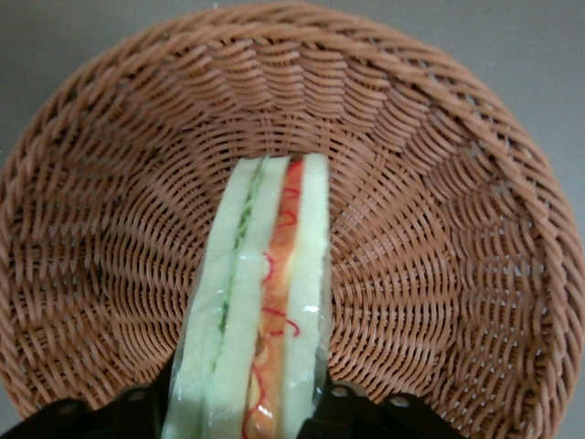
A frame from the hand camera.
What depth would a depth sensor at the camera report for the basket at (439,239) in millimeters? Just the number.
197

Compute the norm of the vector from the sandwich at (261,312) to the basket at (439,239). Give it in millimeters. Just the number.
119

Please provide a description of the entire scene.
A black gripper at the bottom of the view holds a sandwich in clear wrapping, with pale bread and green and orange-red layers visible. Beneath it is a round, reddish-brown woven basket, which rests against a plain grey background.

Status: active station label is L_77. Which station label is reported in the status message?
The reported station label is L_77.

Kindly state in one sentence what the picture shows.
The picture shows a wrapped sandwich held by a black gripper over a round woven basket on a grey surface.

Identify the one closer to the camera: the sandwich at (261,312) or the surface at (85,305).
sandwich at (261,312)

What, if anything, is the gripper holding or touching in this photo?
A wrapped sandwich

